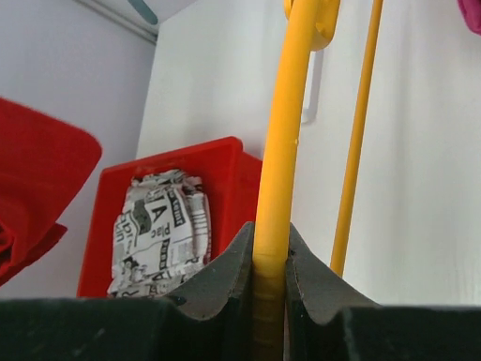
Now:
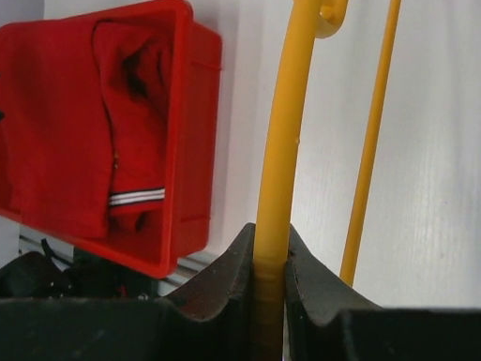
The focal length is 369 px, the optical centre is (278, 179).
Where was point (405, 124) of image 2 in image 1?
[398, 212]
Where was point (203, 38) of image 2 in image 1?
[250, 163]
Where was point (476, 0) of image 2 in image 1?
[435, 124]
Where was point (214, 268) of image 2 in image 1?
on the gripper
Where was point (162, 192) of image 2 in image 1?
hidden
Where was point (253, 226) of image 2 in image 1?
on the gripper
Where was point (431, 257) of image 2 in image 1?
hidden
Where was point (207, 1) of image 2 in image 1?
[253, 139]
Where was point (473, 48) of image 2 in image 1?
[438, 155]
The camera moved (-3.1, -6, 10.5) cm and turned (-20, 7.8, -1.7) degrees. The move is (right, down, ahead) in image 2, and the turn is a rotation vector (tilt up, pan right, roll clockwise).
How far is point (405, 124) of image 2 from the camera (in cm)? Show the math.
Match in image 1: (398, 212)
Lens distortion: small
Corrected for the turn = (398, 212) rotated by (20, -7.8, 1.7) degrees = (348, 85)
Disparity in x = 348 − 405 = -57 px
Pixels from centre = 348 − 278 = 70 px
Depth = (focal length × move right − pixels from centre × move ahead) / disparity = (369 × (-3.1) − 70 × 10.5) / (-57) = (-1143.9 − 735) / (-57) = -1878.9 / (-57) = 33.0 cm
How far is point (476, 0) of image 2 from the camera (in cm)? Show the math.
Match in image 1: (435, 124)
Lens distortion: small
Corrected for the turn = (435, 124) rotated by (20, -7.8, 1.7) degrees = (396, -10)
Disparity in x = 396 − 476 = -80 px
Pixels from centre = 396 − 278 = 118 px
Depth = (focal length × move right − pixels from centre × move ahead) / disparity = (369 × (-3.1) − 118 × 10.5) / (-80) = (-1143.9 − 1239) / (-80) = -2382.9 / (-80) = 29.8 cm
